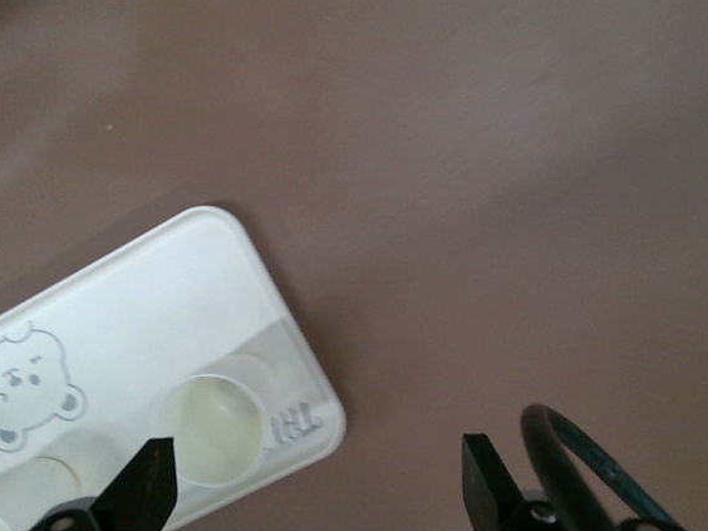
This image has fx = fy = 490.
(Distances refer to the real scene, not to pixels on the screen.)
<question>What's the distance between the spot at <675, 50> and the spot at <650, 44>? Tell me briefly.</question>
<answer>Roughly 1.9 centimetres.</answer>
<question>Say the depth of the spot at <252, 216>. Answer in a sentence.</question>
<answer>It's 37.9 centimetres away.</answer>
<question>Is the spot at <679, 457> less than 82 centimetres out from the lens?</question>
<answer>yes</answer>
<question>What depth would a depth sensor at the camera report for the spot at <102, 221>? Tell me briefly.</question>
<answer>38.4 centimetres from the camera.</answer>
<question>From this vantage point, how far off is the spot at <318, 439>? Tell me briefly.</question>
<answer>Roughly 39.0 centimetres.</answer>
